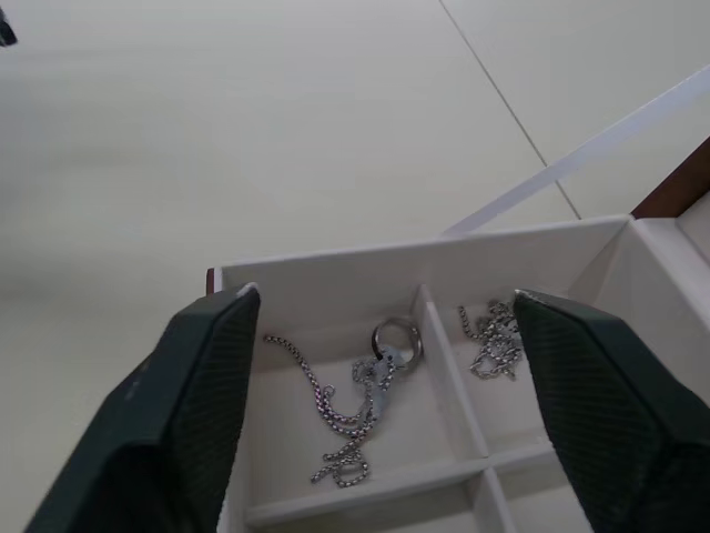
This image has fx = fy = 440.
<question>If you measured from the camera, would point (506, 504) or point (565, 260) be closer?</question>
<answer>Point (506, 504).</answer>
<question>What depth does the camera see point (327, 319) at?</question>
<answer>19 centimeters.</answer>
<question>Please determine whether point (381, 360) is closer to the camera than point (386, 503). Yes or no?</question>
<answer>No.</answer>
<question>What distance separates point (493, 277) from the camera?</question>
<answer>19 centimeters.</answer>
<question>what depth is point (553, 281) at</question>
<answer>20 centimeters.</answer>
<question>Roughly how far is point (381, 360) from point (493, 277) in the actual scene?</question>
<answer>6 centimeters.</answer>
